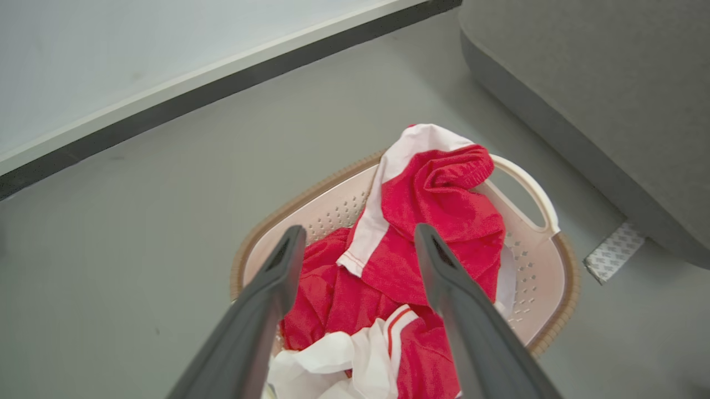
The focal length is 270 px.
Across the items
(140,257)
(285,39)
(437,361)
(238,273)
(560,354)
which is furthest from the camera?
(285,39)

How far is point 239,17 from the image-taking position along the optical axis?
0.451 m

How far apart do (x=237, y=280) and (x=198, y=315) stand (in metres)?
0.193

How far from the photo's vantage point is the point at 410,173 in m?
0.300

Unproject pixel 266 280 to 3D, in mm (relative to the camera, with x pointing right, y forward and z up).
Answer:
(-26, 77, -20)

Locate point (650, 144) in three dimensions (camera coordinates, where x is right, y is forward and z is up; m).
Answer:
(0.349, 0.301, 0.079)

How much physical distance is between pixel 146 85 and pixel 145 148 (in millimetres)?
116

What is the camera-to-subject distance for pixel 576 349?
0.349 meters

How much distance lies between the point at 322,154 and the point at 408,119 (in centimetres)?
18.2

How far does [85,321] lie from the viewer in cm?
36.7

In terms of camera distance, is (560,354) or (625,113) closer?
(625,113)

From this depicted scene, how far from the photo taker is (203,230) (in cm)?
42.8

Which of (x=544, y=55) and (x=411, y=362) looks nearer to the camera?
(x=411, y=362)

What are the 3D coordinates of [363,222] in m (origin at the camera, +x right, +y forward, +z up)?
(0.009, 0.335, -0.013)

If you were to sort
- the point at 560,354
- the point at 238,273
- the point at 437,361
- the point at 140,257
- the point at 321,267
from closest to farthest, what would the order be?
the point at 437,361, the point at 238,273, the point at 321,267, the point at 560,354, the point at 140,257

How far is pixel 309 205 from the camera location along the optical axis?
294 millimetres

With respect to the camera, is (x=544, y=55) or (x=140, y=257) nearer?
(x=544, y=55)

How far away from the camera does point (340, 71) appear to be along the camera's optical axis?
0.586m

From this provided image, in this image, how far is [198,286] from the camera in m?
0.388

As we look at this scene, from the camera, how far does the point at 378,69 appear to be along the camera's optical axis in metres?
0.587

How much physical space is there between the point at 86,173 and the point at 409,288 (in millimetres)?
608

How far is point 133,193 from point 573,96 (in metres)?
0.700

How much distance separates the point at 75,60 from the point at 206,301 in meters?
0.410
